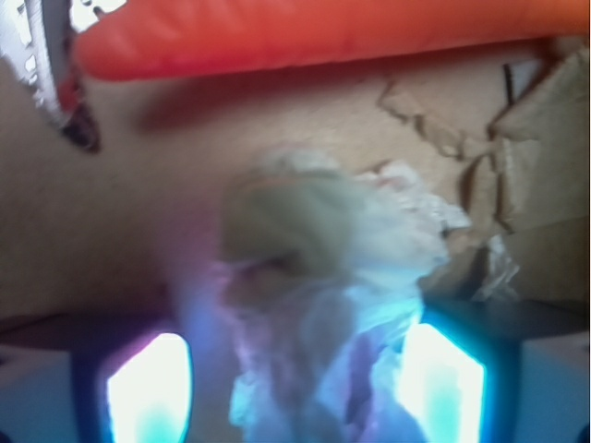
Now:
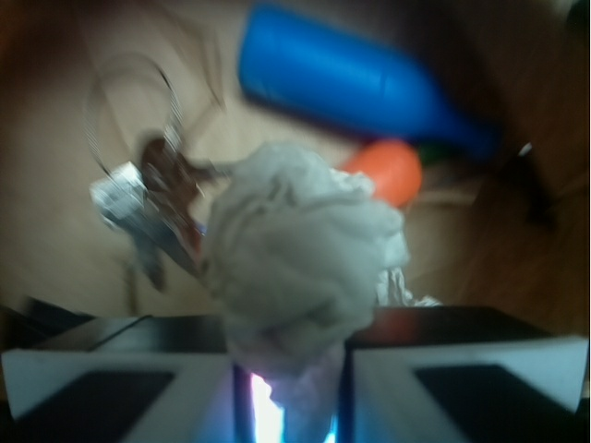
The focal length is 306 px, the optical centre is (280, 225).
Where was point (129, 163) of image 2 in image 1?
out of view
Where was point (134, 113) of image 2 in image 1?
out of view
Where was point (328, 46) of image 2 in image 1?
out of view
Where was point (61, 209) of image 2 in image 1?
out of view
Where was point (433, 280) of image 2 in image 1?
[580, 229]
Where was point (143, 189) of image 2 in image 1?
out of view
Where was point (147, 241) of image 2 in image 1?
out of view
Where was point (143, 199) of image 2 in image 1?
out of view
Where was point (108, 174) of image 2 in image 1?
out of view
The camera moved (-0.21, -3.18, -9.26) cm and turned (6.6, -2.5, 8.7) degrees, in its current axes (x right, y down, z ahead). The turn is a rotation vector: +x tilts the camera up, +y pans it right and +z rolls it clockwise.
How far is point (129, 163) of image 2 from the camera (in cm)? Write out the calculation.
Match in image 1: out of view, so can't triangulate
Depth ≈ 13.4 cm
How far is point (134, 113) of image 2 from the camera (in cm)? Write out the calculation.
Match in image 1: out of view, so can't triangulate
Depth ≈ 13.3 cm
